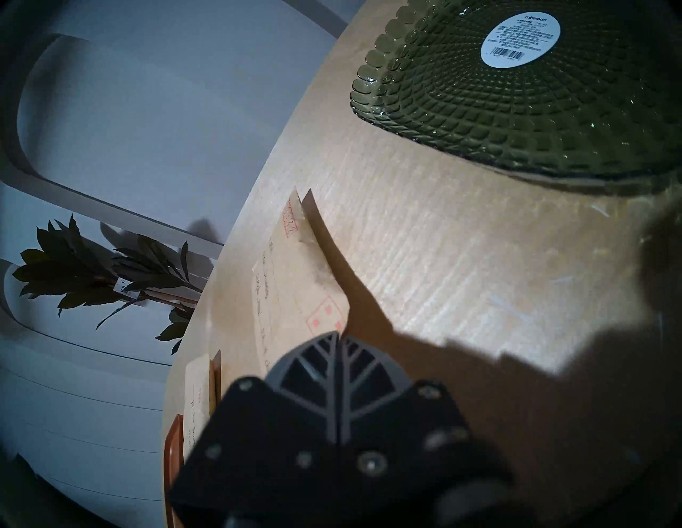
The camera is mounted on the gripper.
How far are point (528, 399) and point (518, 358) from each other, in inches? Approximately 0.5 inches.
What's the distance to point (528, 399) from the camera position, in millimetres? Approximately 67 millimetres.
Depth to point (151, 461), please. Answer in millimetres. Approximately 1579 millimetres.
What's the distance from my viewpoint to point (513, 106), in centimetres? Approximately 9.4 centimetres.
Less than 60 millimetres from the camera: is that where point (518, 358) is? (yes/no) No.
